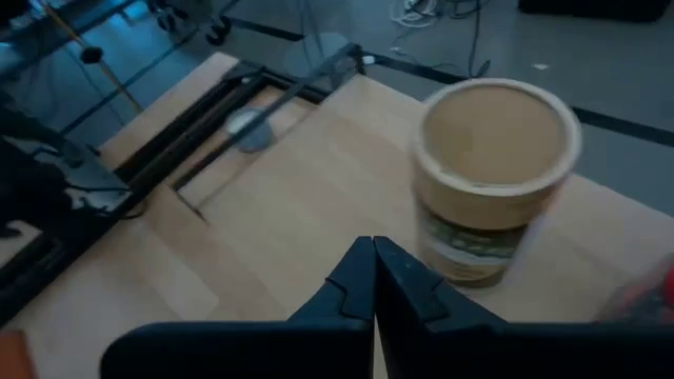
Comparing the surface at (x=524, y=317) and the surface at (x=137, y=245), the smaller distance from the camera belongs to the surface at (x=524, y=317).
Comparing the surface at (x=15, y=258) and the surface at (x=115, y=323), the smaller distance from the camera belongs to the surface at (x=115, y=323).
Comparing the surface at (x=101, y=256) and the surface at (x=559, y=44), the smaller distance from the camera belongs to the surface at (x=101, y=256).
